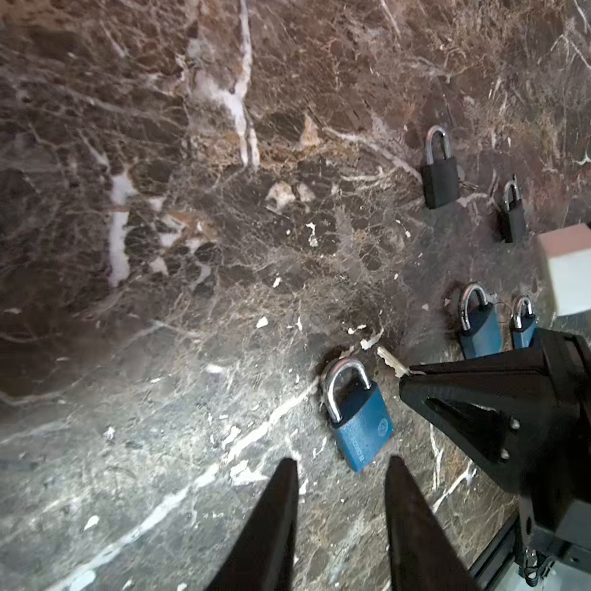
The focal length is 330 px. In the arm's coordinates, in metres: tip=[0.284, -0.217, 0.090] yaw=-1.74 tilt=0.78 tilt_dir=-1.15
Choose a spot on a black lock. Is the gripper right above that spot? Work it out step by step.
Black lock: at (512, 206)
Where the gripper would land: (225, 394)
Gap right in the picture ≈ 0.273 m
Gap up in the picture ≈ 0.106 m
Picture right, in the arm's axes = (cos(yaw), sin(yaw)) = (cos(-1.74), sin(-1.74)) = (-0.168, -0.986)
Picture up, in the arm's axes = (-sin(yaw), cos(yaw)) = (0.986, -0.168)
Move = gap right × picture right + gap up × picture up = 0.273 × (-0.168, -0.986) + 0.106 × (0.986, -0.168) = (0.059, -0.287) m
Target = tip + move = (0.284, -0.217) + (0.059, -0.287) = (0.343, -0.504) m
Length of the move = √(0.059² + (-0.287)²) = 0.293 m
Lined up (within 0.02 m)? 0.293 ≥ 0.02, so no
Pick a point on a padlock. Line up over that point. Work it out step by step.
Padlock: at (361, 423)
Where the gripper would land: (225, 394)
Gap right in the picture ≈ 0.075 m
Gap up in the picture ≈ -0.031 m
Picture right, in the arm's axes = (cos(yaw), sin(yaw)) = (cos(-1.74), sin(-1.74)) = (-0.168, -0.986)
Picture up, in the arm's axes = (-sin(yaw), cos(yaw)) = (0.986, -0.168)
Move = gap right × picture right + gap up × picture up = 0.075 × (-0.168, -0.986) + (-0.031) × (0.986, -0.168) = (-0.043, -0.069) m
Target = tip + move = (0.284, -0.217) + (-0.043, -0.069) = (0.241, -0.286) m
Length of the move = √((-0.043)² + (-0.069)²) = 0.081 m
Lined up before moving (within 0.02 m)? 0.081 ≥ 0.02, so no
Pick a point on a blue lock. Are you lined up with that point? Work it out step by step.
Blue lock: at (482, 341)
Where the gripper would land: (225, 394)
Gap right in the picture ≈ 0.211 m
Gap up in the picture ≈ -0.005 m (as if seen from straight overhead; perspective puts the point's pixel above the landing spot)
Picture right, in the arm's axes = (cos(yaw), sin(yaw)) = (cos(-1.74), sin(-1.74)) = (-0.168, -0.986)
Picture up, in the arm's axes = (-sin(yaw), cos(yaw)) = (0.986, -0.168)
Move = gap right × picture right + gap up × picture up = 0.211 × (-0.168, -0.986) + (-0.005) × (0.986, -0.168) = (-0.040, -0.207) m
Target = tip + move = (0.284, -0.217) + (-0.040, -0.207) = (0.244, -0.424) m
Length of the move = √((-0.040)² + (-0.207)²) = 0.211 m
Lined up (within 0.02 m)? 0.211 ≥ 0.02, so no
